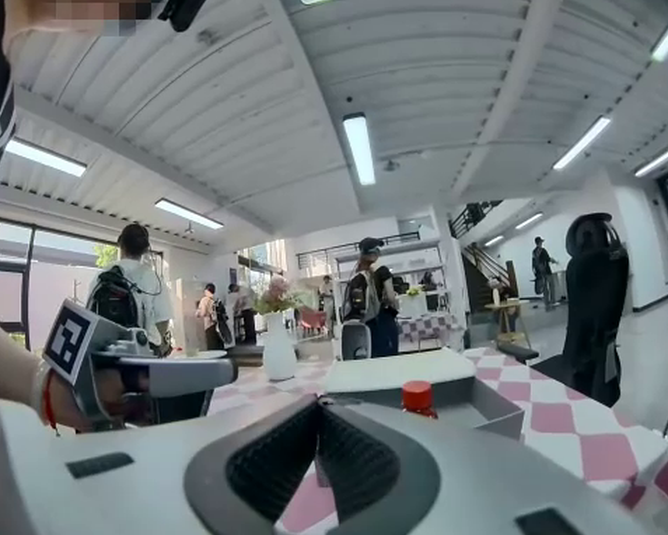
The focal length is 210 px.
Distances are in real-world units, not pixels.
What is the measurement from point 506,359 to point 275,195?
3.597m

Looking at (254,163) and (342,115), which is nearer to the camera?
(342,115)

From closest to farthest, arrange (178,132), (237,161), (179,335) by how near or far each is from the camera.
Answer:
1. (178,132)
2. (237,161)
3. (179,335)

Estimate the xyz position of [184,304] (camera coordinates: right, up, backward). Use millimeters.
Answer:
(-3018, -703, -3608)

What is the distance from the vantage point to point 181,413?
0.139 meters

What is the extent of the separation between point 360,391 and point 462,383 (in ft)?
0.554

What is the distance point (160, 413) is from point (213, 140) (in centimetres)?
273.4

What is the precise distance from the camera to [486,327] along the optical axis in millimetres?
3441

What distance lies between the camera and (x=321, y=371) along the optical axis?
61.8 cm

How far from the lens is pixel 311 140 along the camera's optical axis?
2.387 metres

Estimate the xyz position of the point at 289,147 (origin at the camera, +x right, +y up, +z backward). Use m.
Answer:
(-0.533, 1.503, -2.441)

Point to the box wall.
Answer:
(496, 416)

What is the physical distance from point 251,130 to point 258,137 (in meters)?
0.132

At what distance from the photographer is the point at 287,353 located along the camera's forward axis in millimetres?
595

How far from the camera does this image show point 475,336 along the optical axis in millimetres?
3440

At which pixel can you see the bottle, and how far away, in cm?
(418, 395), 18.7 cm

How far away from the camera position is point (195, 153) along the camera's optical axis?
6.890 feet

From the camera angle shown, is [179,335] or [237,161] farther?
[179,335]

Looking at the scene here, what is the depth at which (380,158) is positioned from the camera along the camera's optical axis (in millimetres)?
2811
